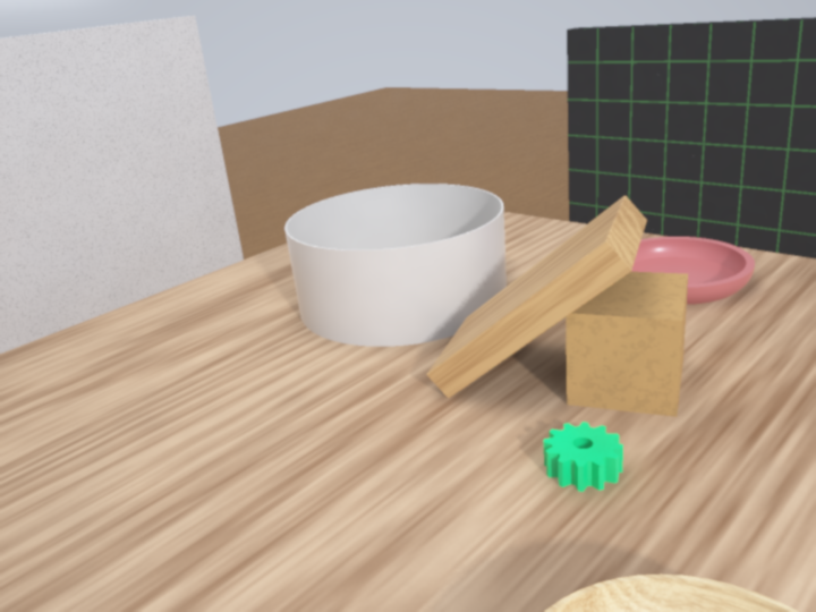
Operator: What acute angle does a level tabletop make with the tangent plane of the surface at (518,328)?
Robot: 90 deg
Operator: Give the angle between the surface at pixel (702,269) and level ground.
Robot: 0 deg
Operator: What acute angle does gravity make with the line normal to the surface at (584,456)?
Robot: 1 deg
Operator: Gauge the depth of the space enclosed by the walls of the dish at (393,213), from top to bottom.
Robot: 5.3 centimeters
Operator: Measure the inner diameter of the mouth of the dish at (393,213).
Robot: 13.8 centimeters
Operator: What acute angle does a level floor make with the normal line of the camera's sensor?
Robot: 24 deg
